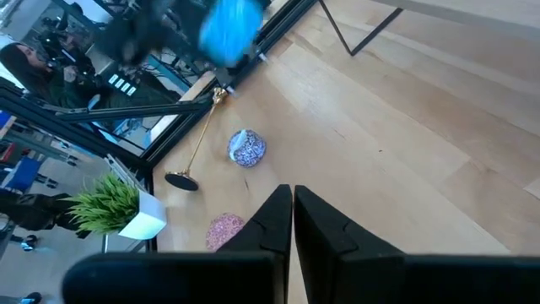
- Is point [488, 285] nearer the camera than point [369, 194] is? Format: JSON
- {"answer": true}
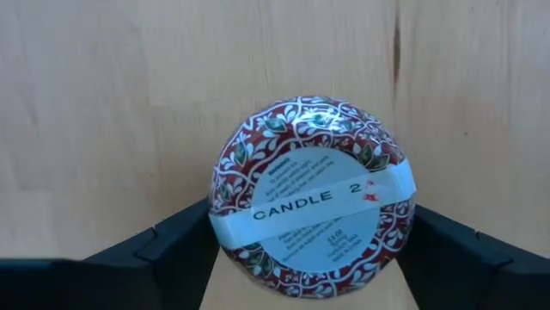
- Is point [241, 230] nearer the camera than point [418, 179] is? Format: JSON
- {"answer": true}
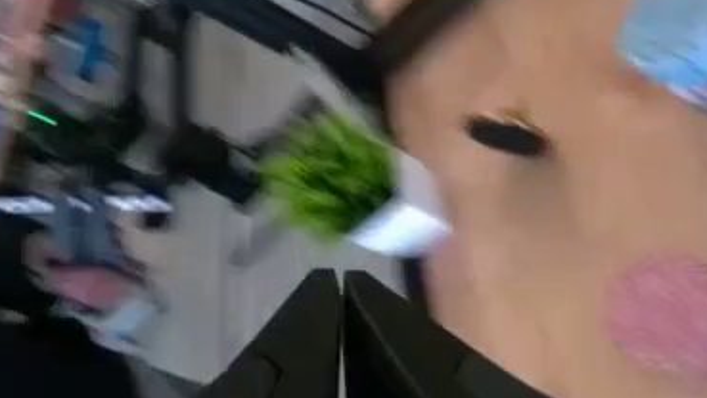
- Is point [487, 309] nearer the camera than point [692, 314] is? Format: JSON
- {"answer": false}
